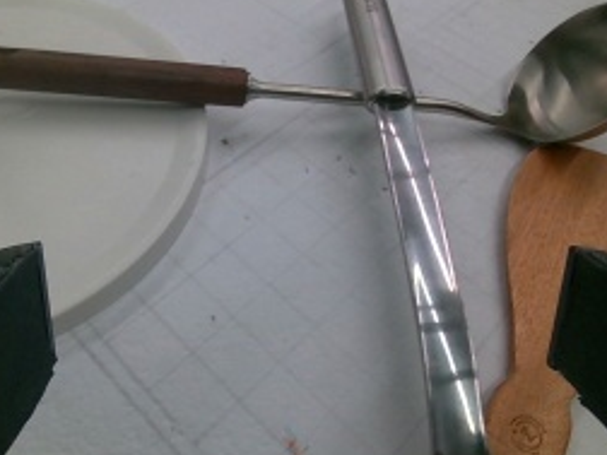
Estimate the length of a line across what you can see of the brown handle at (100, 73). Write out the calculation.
Real span: about 1.6 cm
Endpoints: (99, 94), (102, 56)
Span in the image = sqrt((102 - 99)^2 + (94 - 56)^2) = 38 px
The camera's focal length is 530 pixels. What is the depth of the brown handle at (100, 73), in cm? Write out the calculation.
Distance from the camera = focal length * real span / span in the image = 530 * 1.6 / 38 = 22.3 cm
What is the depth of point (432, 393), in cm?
17.4
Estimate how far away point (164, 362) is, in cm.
18.2
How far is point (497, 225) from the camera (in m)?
0.223
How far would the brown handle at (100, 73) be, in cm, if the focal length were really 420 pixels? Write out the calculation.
Distance from the camera = focal length * real span / span in the image = 420 * 1.6 / 38 = 17.7 cm
